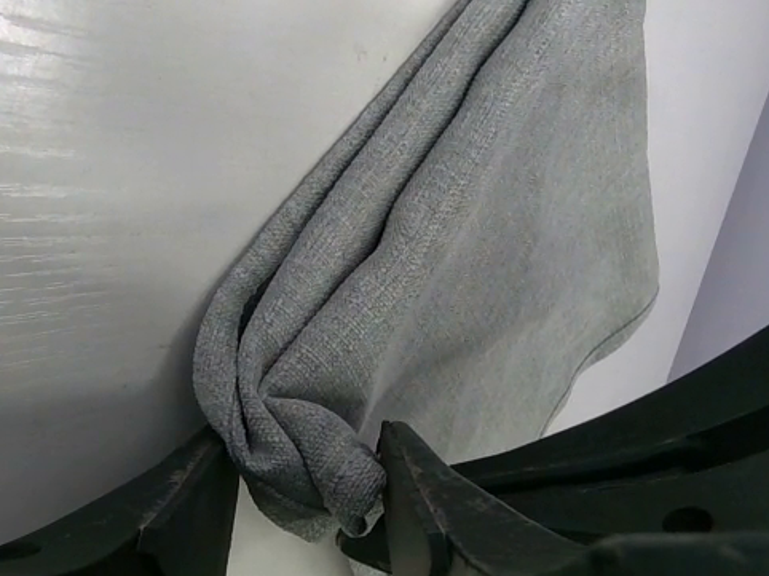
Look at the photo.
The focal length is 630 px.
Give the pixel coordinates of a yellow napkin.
Yellow napkin not visible
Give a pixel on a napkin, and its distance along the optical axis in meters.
(457, 275), 0.20 m
